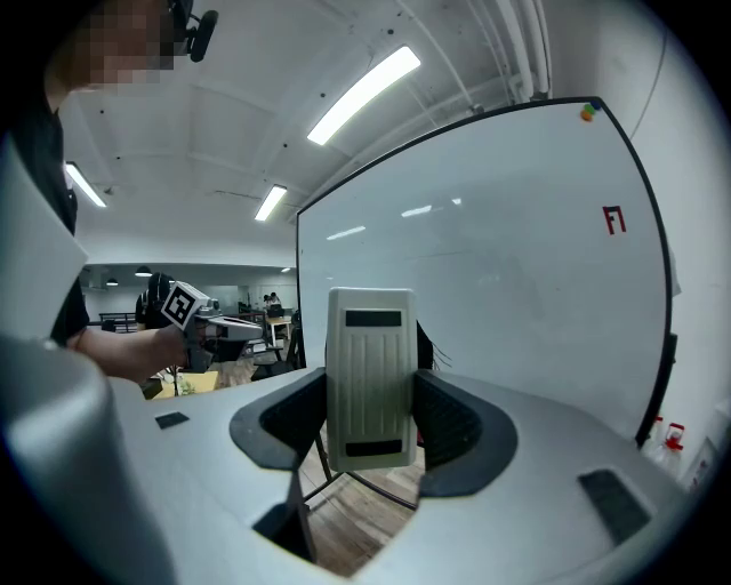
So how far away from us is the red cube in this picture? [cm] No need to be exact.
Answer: No red cube visible
Estimate depth: the point at (234, 163). [cm] No need to be exact.
Answer: 233
